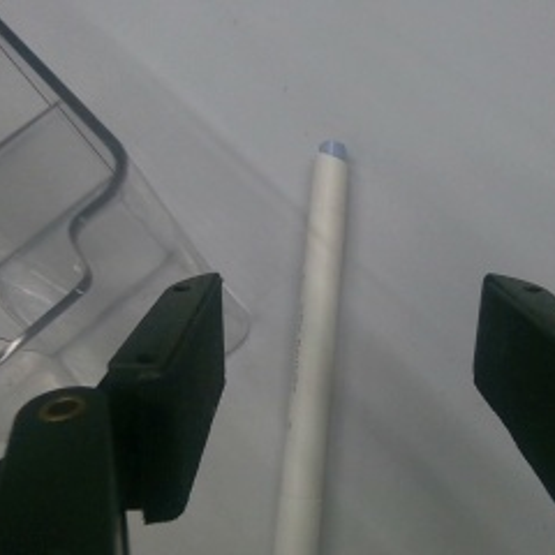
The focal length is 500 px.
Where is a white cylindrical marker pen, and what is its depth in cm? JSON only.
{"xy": [304, 468], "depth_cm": 14.6}
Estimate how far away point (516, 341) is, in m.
0.087
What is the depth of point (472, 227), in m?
0.177
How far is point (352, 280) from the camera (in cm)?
17.5
